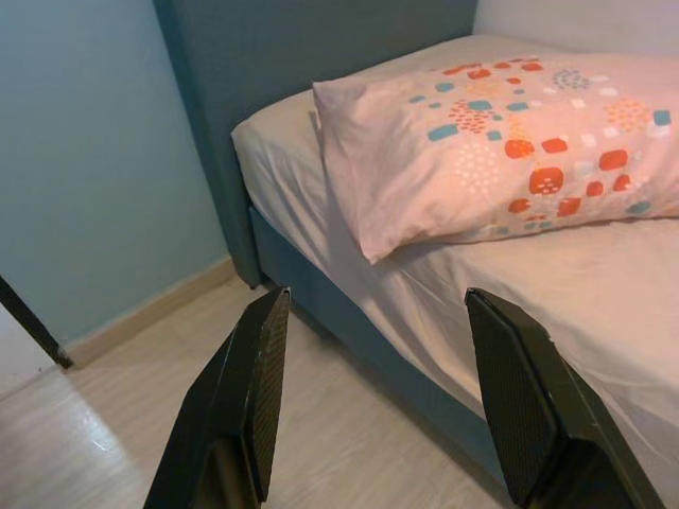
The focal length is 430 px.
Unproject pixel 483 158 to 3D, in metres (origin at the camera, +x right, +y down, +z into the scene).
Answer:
(0.166, -0.107, 0.496)

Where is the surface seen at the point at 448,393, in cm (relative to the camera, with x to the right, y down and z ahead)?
(16.3, 21.8, 64.7)

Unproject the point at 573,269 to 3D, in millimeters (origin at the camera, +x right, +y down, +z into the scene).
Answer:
(270, 22, 493)

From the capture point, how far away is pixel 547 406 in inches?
2.81

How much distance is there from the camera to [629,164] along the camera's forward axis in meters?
0.507

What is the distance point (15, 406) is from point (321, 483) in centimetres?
66.5

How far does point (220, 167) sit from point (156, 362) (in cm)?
46.5

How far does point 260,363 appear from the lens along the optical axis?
79 millimetres

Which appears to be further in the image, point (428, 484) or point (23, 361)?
point (23, 361)

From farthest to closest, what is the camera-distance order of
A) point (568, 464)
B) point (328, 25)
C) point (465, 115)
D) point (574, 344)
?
point (328, 25) → point (465, 115) → point (574, 344) → point (568, 464)

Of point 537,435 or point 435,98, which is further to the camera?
point 435,98

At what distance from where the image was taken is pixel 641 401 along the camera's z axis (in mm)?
397

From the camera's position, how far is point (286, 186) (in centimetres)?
72.2

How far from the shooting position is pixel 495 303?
0.099 meters

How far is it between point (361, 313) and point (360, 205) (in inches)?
10.44

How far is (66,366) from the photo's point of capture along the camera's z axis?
0.937 meters

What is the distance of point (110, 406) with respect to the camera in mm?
878

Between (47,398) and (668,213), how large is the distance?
45.84 inches

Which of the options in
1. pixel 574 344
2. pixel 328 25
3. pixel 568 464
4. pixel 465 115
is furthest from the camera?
pixel 328 25

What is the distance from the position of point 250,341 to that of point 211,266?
3.388 ft

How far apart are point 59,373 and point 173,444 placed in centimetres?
108.6

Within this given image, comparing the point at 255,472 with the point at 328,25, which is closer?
the point at 255,472

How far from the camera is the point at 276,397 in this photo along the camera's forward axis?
9.2 centimetres
